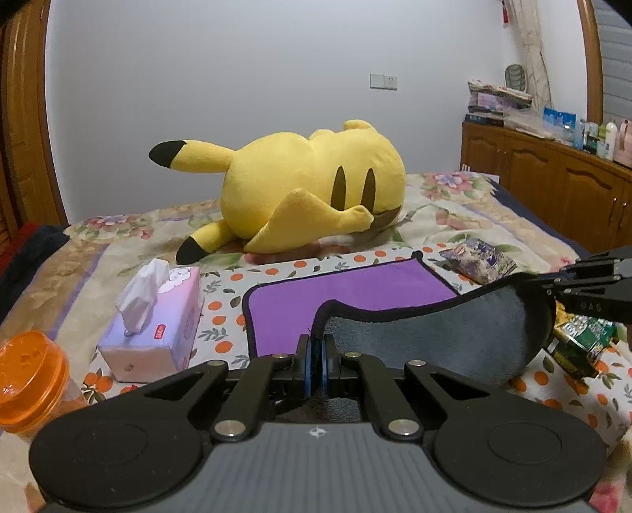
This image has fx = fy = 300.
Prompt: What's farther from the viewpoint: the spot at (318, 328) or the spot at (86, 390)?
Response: the spot at (86, 390)

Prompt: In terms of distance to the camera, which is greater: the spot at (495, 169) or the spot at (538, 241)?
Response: the spot at (495, 169)

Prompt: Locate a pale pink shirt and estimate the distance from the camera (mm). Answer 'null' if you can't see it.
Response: null

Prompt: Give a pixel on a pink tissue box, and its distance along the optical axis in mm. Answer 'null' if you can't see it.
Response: (154, 336), 253 millimetres

